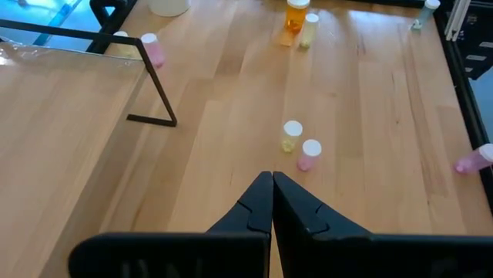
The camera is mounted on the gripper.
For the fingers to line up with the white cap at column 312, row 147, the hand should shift 7.8 cm to the right.
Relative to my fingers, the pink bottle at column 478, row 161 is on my right.
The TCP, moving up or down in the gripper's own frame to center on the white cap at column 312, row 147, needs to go 7.1 cm down.
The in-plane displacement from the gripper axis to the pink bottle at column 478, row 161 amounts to 33.0 cm to the right and 9.7 cm down.
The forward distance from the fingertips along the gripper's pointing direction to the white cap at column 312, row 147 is 22.8 cm.
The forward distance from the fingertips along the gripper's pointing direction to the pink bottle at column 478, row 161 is 23.9 cm.
